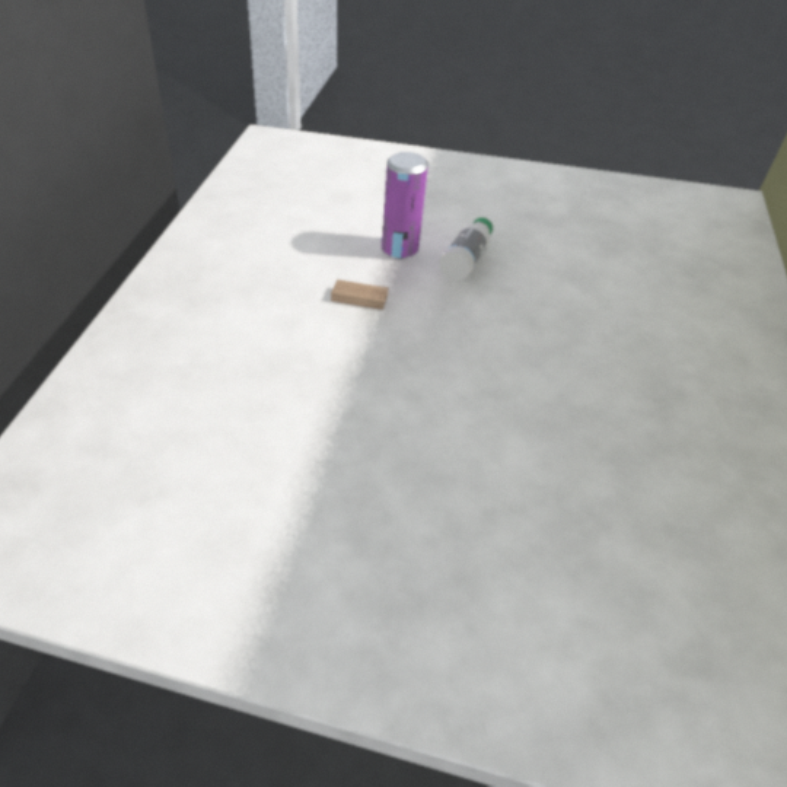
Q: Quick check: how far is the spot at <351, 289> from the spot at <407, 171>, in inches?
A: about 6.3 inches
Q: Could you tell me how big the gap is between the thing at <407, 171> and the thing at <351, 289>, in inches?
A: about 3.2 inches
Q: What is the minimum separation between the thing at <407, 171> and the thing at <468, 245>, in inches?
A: about 1.7 inches
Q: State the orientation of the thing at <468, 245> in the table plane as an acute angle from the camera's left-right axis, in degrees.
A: about 65 degrees
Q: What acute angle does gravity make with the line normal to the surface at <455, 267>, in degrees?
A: about 90 degrees
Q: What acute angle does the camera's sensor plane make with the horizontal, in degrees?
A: about 44 degrees
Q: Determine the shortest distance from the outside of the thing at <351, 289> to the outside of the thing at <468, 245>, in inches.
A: about 3.3 inches
